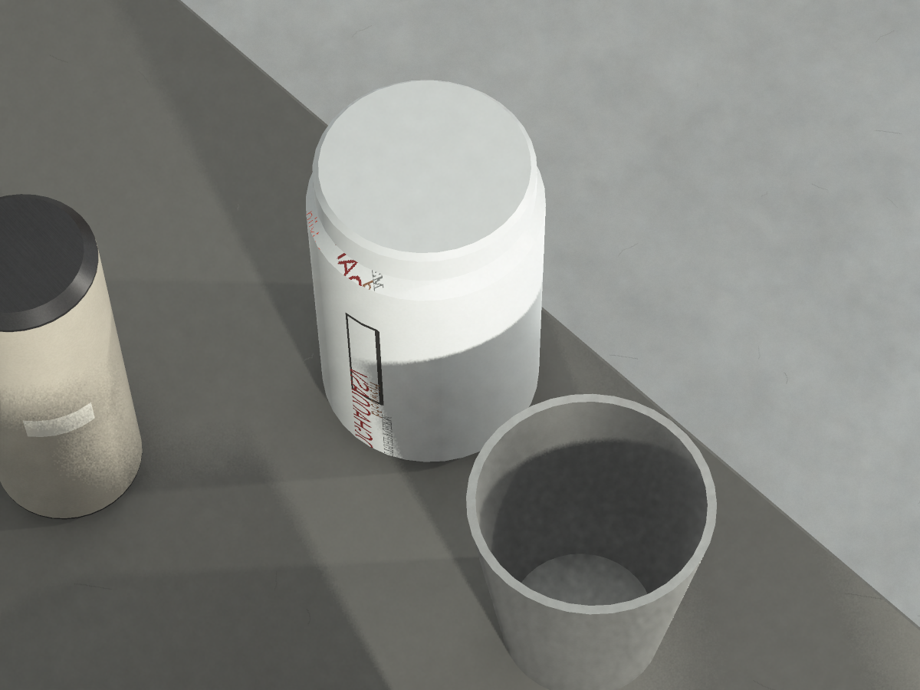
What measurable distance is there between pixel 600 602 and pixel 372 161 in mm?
179

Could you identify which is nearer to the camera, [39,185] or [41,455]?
[41,455]

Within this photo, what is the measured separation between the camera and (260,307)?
0.949m

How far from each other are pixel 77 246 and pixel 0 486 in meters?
0.142

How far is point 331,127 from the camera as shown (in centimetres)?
82.8

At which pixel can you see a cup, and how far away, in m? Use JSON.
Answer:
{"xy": [589, 535], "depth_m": 0.879}

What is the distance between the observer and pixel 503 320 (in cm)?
84.3

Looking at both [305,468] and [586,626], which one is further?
[305,468]

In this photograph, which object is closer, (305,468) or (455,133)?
(455,133)

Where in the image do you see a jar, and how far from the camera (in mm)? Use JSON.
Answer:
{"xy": [427, 267], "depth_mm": 805}

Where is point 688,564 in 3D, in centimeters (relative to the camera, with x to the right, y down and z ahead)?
(7.2, 6.9, 79.0)

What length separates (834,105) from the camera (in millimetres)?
1795

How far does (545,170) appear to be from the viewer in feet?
5.794

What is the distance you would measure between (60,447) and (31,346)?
0.214 feet

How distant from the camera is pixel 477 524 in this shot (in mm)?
798

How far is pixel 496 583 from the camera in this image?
31.43 inches

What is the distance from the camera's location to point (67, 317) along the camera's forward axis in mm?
795

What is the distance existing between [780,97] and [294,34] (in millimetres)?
358

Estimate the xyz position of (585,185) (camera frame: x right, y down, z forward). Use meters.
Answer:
(0.088, -0.113, 1.759)
